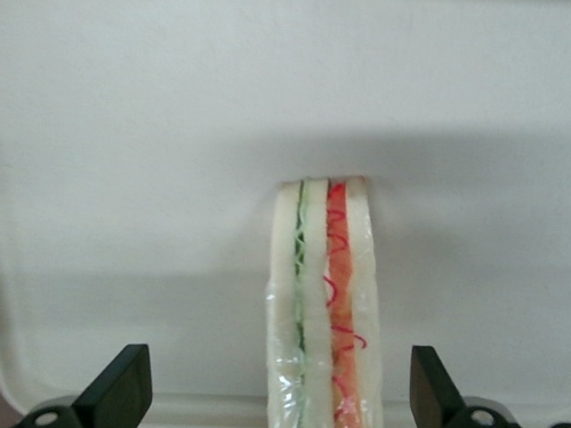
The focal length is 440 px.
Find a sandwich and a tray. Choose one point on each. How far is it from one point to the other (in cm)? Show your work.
Sandwich: pixel (326, 330), depth ~ 19.7 cm
Tray: pixel (121, 101), depth ~ 22.7 cm
Gap in the image plane ~ 15.2 cm
Depth gap = 22.7 - 19.7 = 3.0 cm
Total distance = sqrt(gap in the image plane**2 + depth gap**2) = sqrt(15.2**2 + 3.0**2) = 15.5 cm
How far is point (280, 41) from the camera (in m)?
0.219
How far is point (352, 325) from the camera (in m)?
0.199
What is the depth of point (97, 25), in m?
0.216
